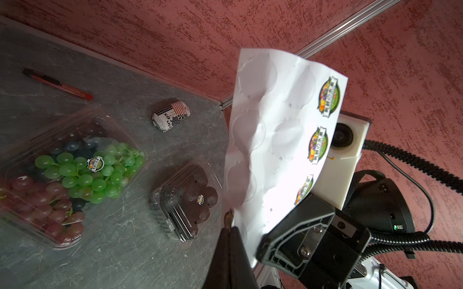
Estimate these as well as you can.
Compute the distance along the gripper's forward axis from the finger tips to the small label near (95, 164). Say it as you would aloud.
six inches
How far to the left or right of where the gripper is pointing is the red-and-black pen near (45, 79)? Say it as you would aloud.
left by fourteen inches
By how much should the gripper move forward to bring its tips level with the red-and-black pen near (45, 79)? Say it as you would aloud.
eleven inches
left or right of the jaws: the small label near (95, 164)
left
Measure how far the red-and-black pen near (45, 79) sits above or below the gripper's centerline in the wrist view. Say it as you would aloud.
up by two inches
